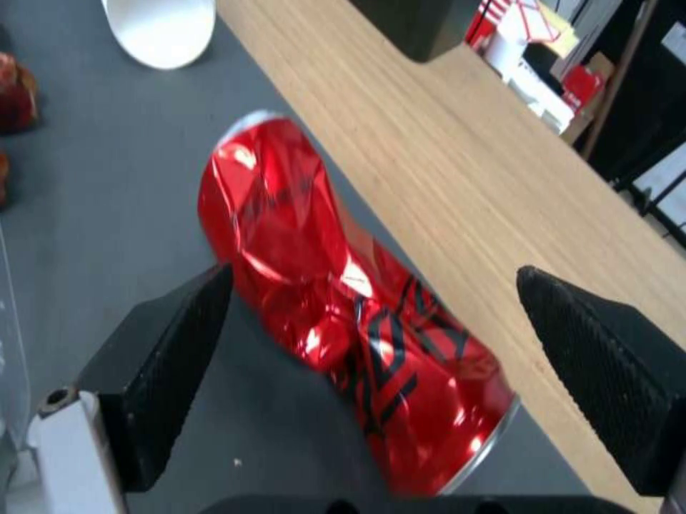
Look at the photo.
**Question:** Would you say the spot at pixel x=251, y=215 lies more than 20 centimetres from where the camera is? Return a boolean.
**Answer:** false

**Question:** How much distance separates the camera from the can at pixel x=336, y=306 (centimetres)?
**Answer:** Close to 12.4 centimetres.

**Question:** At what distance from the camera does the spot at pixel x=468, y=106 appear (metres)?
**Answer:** 0.313 metres, roughly.

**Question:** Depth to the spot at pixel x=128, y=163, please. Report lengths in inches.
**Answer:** Its depth is about 6.8 inches.

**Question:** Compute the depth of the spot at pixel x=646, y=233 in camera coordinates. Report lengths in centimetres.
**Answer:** 31.0 centimetres, roughly.

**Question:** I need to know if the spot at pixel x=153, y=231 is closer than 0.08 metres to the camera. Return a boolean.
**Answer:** false

